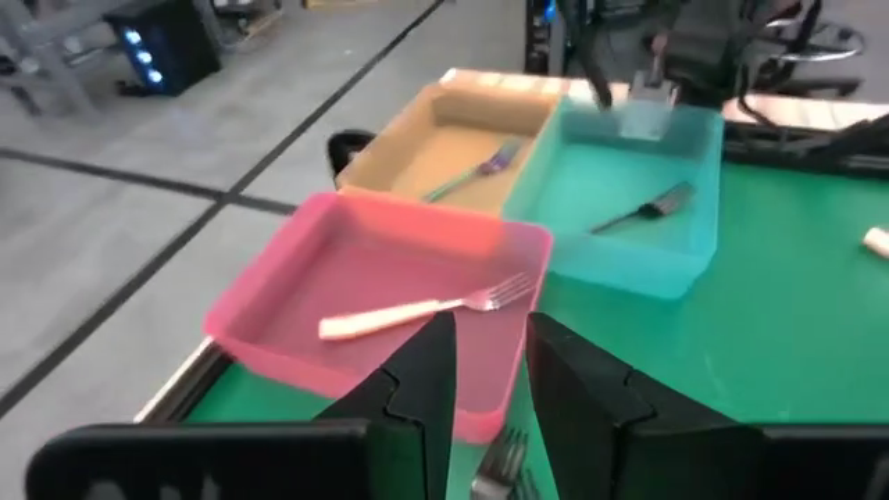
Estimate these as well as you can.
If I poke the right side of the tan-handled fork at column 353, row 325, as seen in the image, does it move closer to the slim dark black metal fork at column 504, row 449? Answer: No
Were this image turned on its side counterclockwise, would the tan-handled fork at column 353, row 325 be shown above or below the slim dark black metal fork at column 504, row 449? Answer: Below
